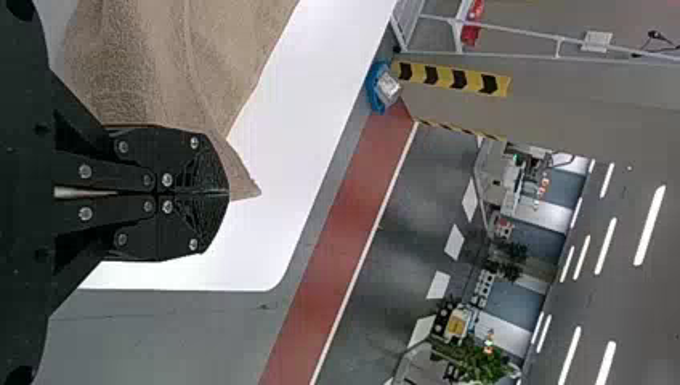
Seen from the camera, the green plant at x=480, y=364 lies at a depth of 8.22m.
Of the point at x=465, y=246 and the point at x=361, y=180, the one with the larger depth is the point at x=465, y=246.
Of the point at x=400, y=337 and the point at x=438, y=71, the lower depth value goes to the point at x=438, y=71.
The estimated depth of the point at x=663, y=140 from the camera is 1.99m.
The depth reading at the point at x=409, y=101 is 2.81m.
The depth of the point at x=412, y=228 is 4.29m.
